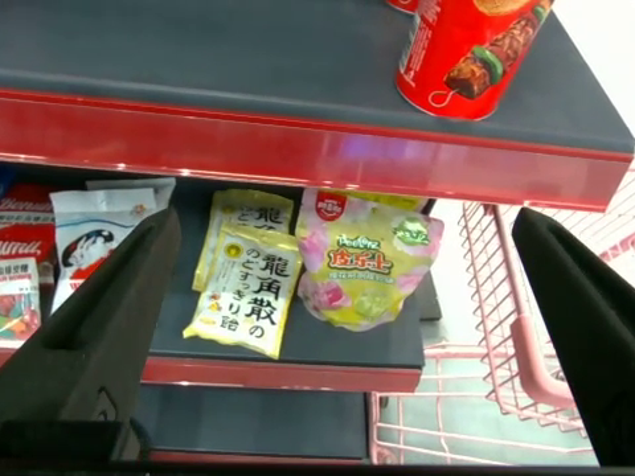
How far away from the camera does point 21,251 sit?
1.900 ft

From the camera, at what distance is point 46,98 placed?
23.8cm

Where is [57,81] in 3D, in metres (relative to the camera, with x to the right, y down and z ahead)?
(-0.145, -0.088, 0.239)

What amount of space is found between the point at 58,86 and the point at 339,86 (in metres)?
0.16

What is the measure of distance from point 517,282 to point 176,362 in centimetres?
43.3

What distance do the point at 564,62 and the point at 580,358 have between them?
300 millimetres

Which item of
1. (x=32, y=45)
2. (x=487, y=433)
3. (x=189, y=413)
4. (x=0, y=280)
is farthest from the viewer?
(x=487, y=433)

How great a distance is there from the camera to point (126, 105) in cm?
24.2

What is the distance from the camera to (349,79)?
0.897ft

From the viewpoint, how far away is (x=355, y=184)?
0.27 metres

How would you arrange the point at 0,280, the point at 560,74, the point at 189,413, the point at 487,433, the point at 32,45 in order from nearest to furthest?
1. the point at 32,45
2. the point at 560,74
3. the point at 0,280
4. the point at 189,413
5. the point at 487,433

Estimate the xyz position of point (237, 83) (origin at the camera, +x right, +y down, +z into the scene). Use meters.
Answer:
(-0.048, -0.091, 0.257)

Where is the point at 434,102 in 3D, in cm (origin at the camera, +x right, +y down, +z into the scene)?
(6.9, -8.0, 25.6)

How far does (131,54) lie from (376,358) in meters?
0.49

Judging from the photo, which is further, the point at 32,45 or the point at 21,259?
the point at 21,259

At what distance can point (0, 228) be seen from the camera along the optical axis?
0.61m

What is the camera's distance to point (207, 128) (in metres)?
0.25

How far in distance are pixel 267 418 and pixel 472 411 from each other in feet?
1.68

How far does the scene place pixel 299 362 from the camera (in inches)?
23.30

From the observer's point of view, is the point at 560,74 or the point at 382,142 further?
the point at 560,74

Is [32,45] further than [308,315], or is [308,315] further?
[308,315]

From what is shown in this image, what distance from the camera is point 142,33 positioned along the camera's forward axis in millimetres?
278

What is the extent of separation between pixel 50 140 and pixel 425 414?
97.4cm
